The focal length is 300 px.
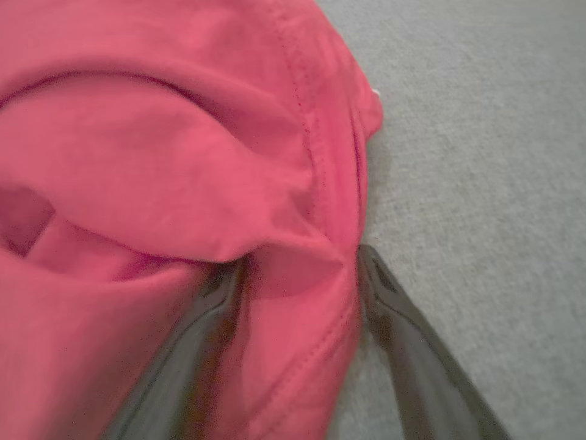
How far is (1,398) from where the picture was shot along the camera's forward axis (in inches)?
2.54

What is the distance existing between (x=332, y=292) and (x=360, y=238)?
0.083 feet

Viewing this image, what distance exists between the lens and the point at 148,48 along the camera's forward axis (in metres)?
0.081

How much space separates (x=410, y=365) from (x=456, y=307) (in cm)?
3.9

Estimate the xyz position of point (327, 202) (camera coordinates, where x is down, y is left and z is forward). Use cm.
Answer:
(-0.6, -1.1, 9.8)

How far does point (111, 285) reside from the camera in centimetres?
7.3

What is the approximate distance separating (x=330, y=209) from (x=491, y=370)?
6.9 centimetres

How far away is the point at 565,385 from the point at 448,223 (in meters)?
0.062

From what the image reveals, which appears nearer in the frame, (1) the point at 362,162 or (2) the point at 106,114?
(2) the point at 106,114

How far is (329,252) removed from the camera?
0.280 feet

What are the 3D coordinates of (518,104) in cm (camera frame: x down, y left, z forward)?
(-5.8, -11.3, 14.4)

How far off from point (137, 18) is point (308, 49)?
0.052 m

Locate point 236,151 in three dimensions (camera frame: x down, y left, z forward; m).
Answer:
(-0.019, 0.015, 0.083)

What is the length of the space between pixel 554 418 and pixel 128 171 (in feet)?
0.460

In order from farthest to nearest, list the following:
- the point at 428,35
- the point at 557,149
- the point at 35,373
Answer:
the point at 428,35, the point at 557,149, the point at 35,373

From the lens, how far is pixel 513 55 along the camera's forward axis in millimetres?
167

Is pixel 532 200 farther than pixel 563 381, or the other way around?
pixel 532 200

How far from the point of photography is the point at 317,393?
0.249 feet

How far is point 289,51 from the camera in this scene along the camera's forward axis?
10.1 cm

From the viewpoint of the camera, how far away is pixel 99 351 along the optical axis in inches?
2.77

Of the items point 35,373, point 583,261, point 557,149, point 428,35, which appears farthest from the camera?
point 428,35

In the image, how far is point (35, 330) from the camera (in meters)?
0.067

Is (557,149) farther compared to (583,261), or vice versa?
(557,149)
